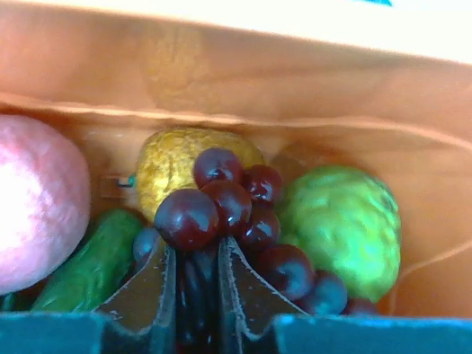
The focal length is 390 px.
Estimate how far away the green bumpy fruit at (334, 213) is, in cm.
16.5
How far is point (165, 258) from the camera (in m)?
0.113
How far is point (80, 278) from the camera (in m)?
0.151
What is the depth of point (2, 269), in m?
0.132
